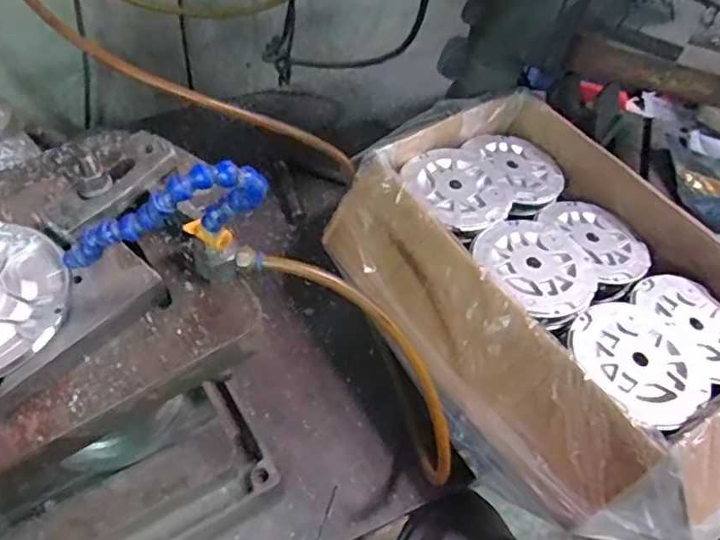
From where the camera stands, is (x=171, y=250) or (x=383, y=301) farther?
(x=383, y=301)

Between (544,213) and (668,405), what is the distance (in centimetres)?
27.0

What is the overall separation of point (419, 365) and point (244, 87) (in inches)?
40.39

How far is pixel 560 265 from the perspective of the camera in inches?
26.93

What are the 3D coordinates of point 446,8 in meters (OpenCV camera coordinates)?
(0.206, -0.631, 1.458)

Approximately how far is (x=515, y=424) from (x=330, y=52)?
3.493 feet

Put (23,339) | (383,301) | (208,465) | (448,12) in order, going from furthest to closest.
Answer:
(448,12), (383,301), (208,465), (23,339)

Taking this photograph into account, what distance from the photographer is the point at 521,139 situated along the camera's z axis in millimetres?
835

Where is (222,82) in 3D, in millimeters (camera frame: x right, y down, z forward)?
(-300, -409, 1295)

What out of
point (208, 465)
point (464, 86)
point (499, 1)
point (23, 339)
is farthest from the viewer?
point (464, 86)

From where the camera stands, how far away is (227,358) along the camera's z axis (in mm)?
441

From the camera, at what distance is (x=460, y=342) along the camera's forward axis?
2.105 ft

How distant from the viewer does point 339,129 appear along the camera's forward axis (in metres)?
1.15

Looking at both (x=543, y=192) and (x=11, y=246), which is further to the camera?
(x=543, y=192)

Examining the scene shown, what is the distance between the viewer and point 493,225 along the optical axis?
71.8 centimetres

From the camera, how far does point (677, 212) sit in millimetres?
710

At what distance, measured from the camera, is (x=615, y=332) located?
2.060 feet

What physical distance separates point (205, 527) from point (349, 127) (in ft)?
2.54

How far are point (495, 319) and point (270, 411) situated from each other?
0.31m

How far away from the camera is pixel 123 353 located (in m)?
0.42

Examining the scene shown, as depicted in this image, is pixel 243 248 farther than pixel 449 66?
No

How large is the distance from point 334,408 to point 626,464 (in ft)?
1.13

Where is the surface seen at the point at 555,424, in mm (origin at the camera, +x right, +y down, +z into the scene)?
(184, 145, 576)
